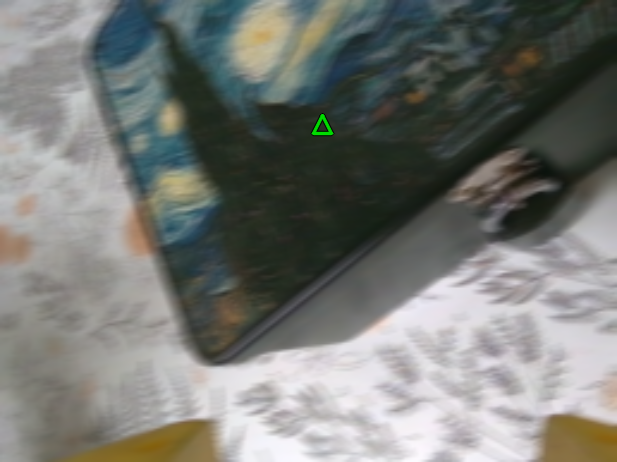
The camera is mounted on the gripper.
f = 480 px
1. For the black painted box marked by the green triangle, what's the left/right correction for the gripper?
1.7 cm to the left
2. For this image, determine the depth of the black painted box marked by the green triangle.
15.2 cm
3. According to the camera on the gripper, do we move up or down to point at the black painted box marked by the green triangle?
Up
